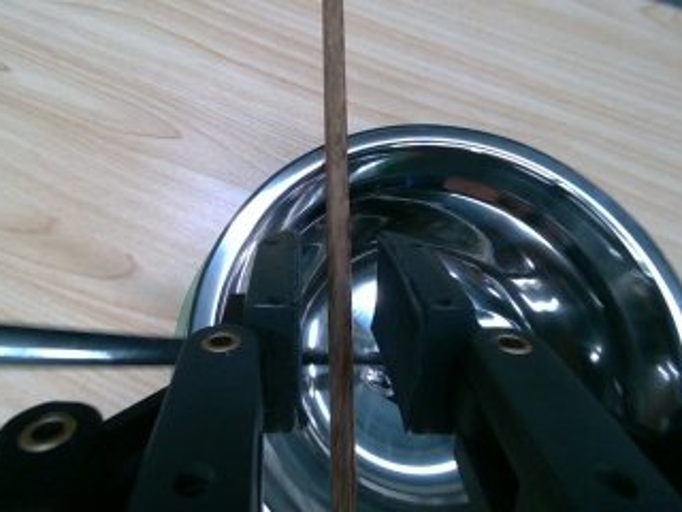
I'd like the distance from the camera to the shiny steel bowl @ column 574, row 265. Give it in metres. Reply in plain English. Seen from the camera, the shiny steel bowl @ column 574, row 265 lies at a depth of 0.153 m.
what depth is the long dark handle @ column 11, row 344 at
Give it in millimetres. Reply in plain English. The long dark handle @ column 11, row 344 sits 168 mm from the camera.
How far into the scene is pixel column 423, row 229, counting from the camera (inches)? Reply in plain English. The camera sees pixel column 423, row 229 at a depth of 6.6 in.
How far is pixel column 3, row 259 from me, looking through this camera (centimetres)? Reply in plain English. The range from the camera to pixel column 3, row 259 is 18.0 cm.
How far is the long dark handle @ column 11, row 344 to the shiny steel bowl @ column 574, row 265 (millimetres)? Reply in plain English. The segment joining the long dark handle @ column 11, row 344 and the shiny steel bowl @ column 574, row 265 has a length of 203 mm.
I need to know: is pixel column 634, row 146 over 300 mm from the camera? no
